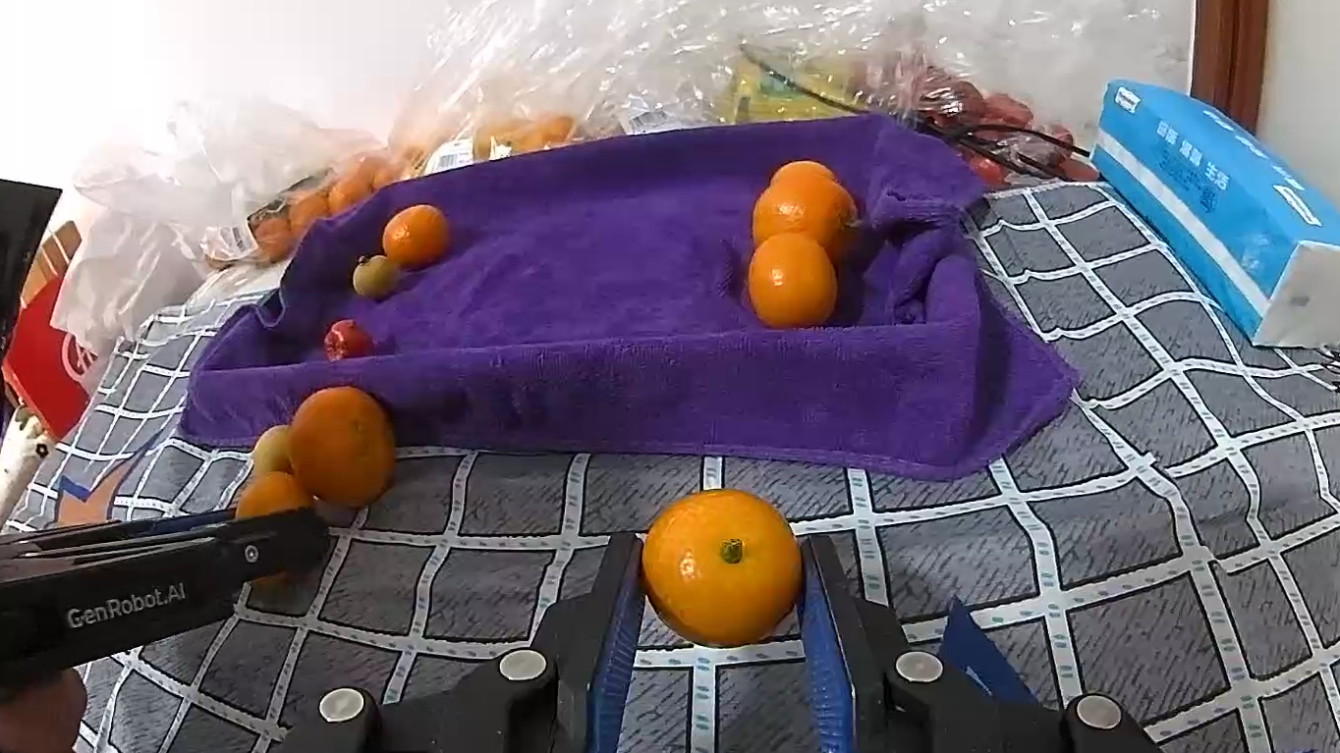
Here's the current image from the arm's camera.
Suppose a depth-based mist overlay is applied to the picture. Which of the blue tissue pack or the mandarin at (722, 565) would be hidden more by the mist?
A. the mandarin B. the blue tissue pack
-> B
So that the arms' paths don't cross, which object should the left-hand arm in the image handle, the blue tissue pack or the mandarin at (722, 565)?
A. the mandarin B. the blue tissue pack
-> A
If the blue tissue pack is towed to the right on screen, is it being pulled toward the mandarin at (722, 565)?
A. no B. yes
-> A
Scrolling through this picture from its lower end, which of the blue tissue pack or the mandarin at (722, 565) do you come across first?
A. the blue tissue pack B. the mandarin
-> B
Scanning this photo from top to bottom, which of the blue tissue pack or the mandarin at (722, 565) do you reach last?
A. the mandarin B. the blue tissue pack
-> A
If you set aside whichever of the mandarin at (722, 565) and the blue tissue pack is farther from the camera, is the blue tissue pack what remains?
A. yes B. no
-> B
